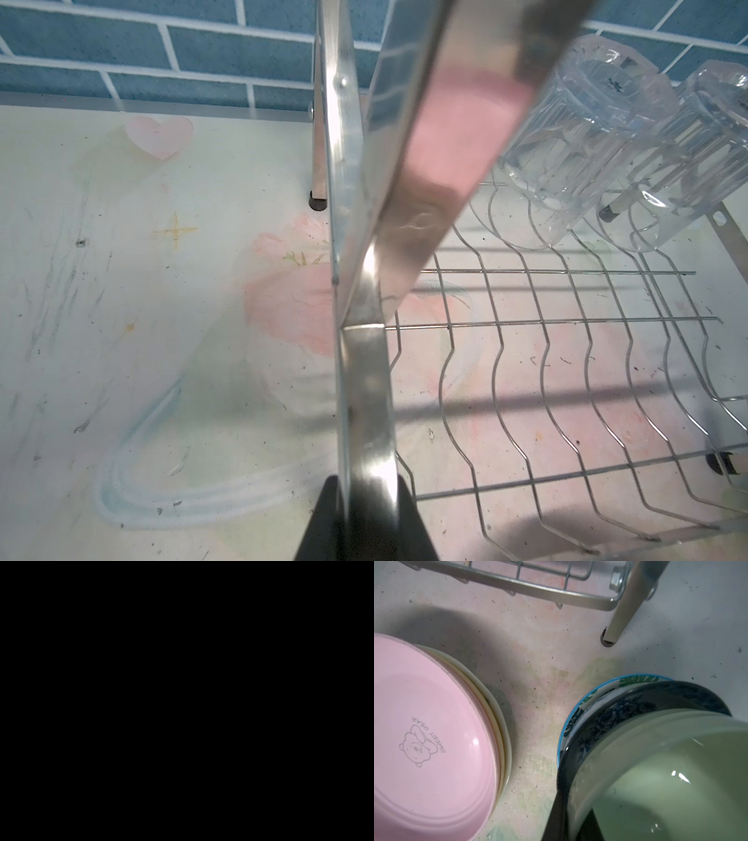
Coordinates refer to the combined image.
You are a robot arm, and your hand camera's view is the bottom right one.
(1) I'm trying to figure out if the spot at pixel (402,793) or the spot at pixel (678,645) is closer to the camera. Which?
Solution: the spot at pixel (678,645)
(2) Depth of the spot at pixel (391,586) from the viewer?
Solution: 7.1 inches
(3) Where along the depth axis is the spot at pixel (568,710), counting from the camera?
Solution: 6.8 inches
